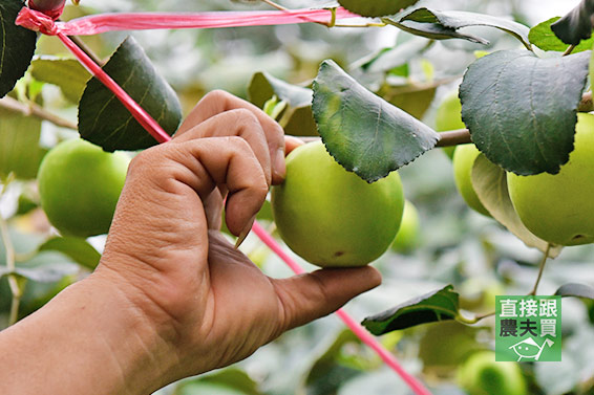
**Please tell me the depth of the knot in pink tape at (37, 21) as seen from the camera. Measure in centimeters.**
51.1

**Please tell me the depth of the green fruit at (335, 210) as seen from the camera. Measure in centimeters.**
51.3

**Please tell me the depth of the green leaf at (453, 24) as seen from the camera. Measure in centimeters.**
49.1

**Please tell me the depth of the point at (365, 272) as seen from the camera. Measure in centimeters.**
54.9

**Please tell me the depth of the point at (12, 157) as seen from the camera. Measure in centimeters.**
68.8

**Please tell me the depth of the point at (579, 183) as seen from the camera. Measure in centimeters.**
48.0

